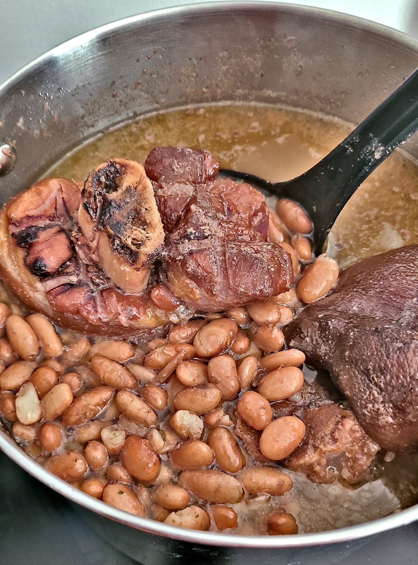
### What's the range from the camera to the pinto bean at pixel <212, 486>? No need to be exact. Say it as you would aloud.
One hundred sixty-nine millimetres.

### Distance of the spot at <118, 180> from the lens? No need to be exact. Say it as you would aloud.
One hundred eighty-two millimetres.

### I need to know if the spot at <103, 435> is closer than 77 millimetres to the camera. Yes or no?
No.

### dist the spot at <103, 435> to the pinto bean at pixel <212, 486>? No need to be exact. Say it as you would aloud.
Thirty-four millimetres.

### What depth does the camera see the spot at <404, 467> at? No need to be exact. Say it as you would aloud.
One hundred eighty-five millimetres.

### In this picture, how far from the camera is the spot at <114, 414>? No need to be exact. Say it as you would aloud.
One hundred eighty-four millimetres.

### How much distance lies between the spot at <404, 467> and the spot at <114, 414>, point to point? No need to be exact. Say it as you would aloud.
Eighty-eight millimetres.

